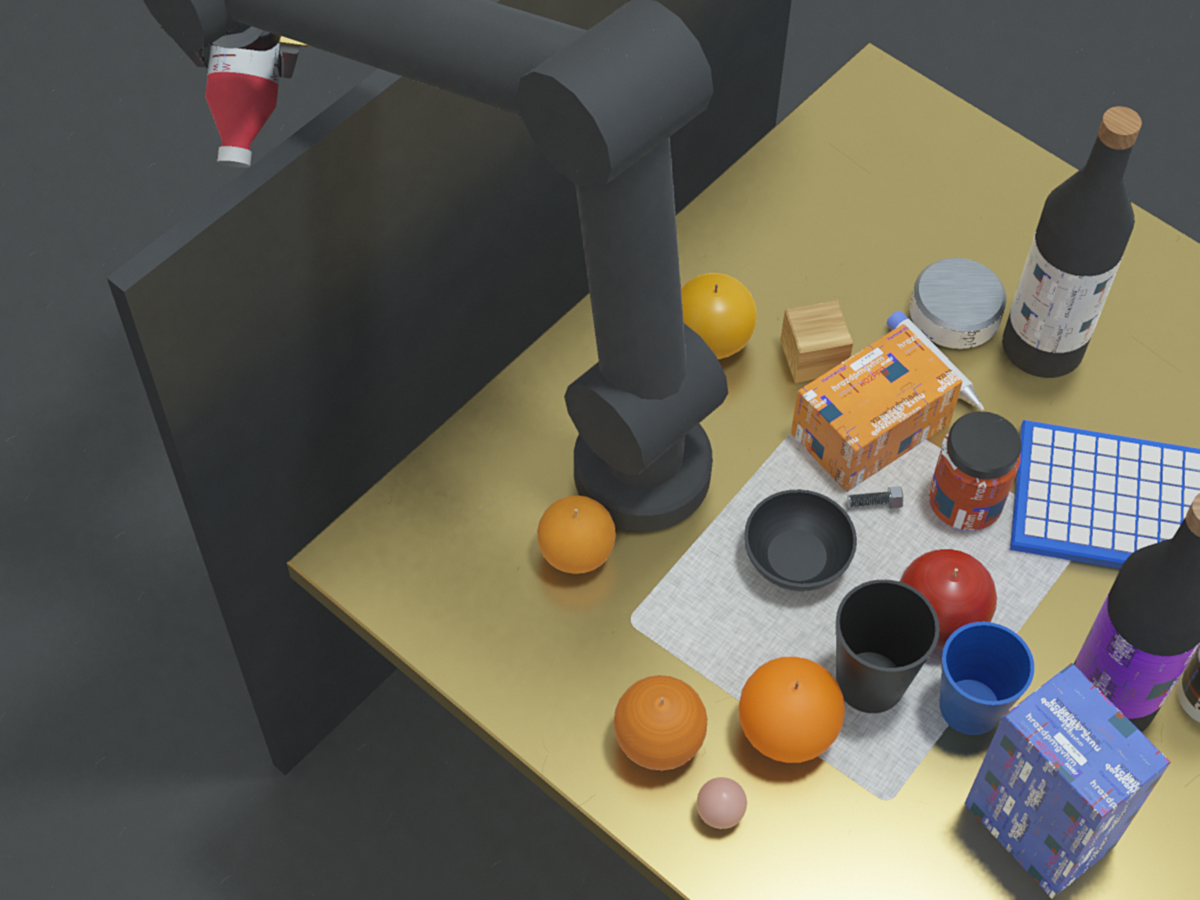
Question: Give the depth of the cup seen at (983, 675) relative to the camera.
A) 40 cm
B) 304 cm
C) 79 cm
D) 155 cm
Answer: D

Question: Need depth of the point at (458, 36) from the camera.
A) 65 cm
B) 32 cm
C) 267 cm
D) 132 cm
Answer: D

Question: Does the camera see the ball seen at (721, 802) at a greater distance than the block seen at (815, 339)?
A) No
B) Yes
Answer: A

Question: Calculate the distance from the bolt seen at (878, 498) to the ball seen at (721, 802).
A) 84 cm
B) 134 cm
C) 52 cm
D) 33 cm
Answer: D

